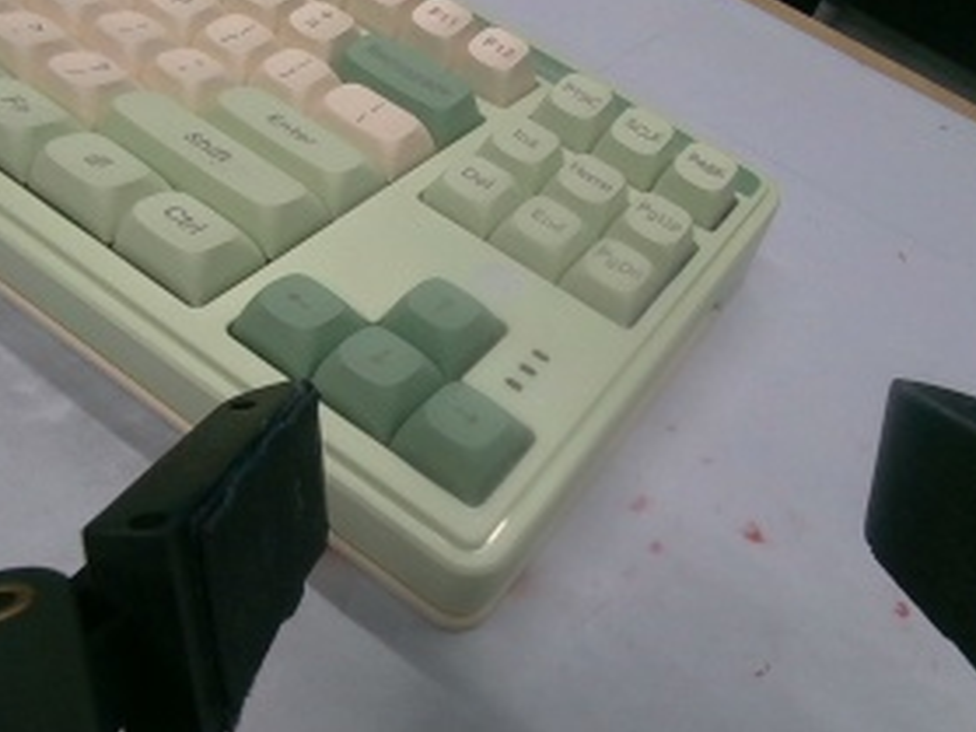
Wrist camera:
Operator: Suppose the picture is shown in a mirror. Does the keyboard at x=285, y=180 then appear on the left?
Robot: no
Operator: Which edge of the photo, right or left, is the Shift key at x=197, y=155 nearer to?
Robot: left
